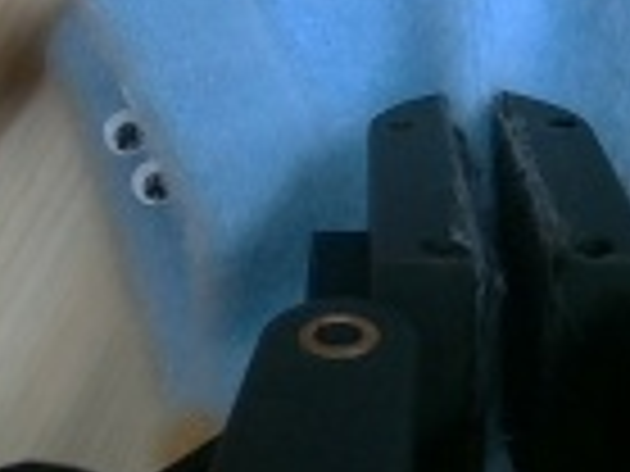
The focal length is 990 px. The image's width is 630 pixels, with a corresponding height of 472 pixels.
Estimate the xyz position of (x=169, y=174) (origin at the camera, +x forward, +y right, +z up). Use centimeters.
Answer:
(10.2, -1.5, 0.6)

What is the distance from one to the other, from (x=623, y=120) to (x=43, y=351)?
0.073m

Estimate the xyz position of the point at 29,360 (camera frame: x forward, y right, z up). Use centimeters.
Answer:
(12.0, -3.3, -1.4)

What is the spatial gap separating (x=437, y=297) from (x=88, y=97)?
0.055 meters

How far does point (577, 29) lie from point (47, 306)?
0.236 feet

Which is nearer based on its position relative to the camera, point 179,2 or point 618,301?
point 618,301

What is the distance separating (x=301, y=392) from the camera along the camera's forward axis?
0.067m

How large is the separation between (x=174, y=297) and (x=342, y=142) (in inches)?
0.97

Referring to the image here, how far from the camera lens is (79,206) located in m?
0.123

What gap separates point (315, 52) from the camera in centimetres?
11.3

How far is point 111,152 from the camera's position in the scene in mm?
111

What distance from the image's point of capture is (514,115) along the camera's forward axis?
100mm

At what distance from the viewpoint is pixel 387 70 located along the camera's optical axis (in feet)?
0.377

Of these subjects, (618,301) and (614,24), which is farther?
(614,24)

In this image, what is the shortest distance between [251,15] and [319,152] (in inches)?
0.70

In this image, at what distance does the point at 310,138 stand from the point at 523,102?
24 millimetres

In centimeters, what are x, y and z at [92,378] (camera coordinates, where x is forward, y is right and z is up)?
(12.0, -2.6, -1.6)

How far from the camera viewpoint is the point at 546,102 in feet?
0.344

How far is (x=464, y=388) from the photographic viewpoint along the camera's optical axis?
0.080 m

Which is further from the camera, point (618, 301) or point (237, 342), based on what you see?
point (237, 342)

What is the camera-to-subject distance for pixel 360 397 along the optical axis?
0.217ft
